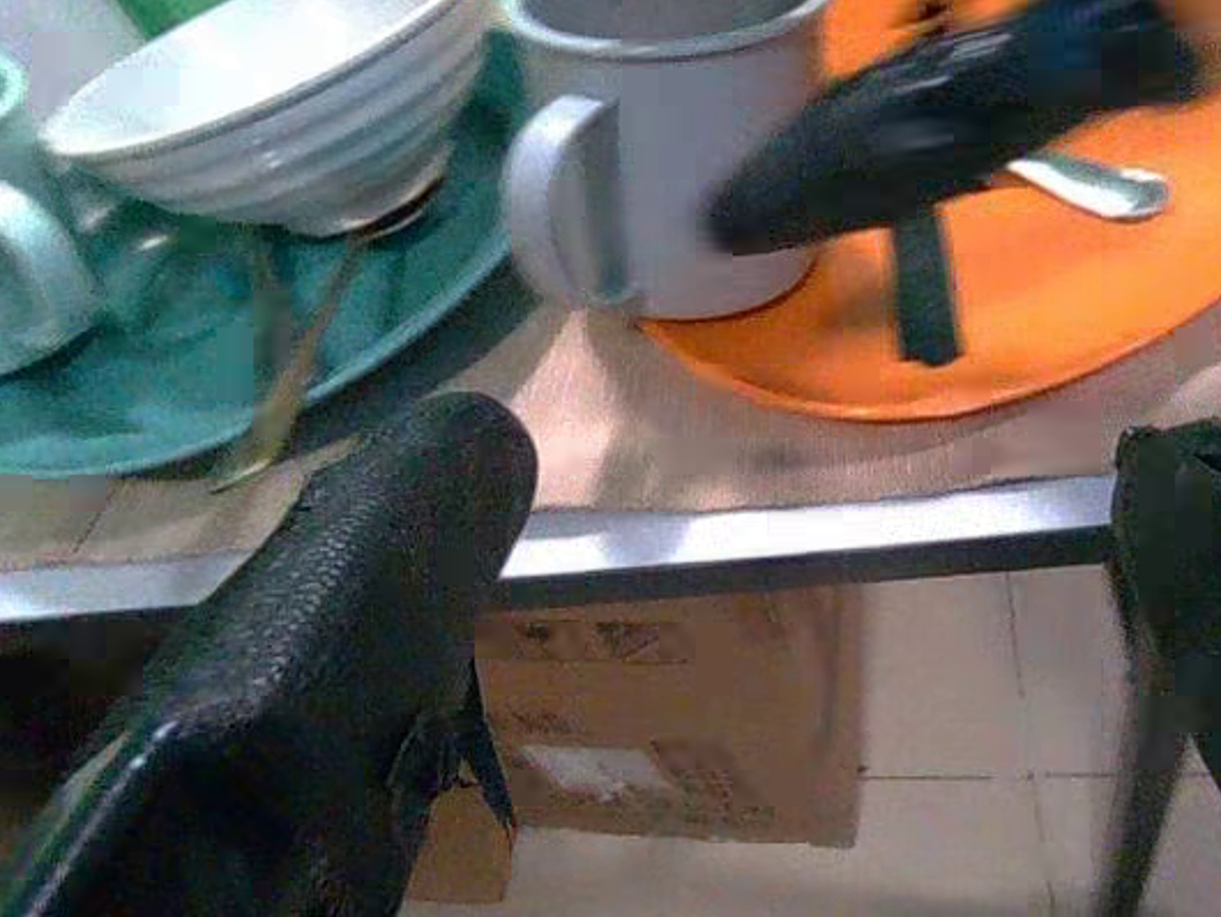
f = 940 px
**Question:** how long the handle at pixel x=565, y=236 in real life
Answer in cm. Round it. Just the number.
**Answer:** 5

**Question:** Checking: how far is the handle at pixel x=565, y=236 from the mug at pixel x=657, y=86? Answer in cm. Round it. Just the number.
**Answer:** 4

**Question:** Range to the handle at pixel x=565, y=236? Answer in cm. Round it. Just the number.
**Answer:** 21

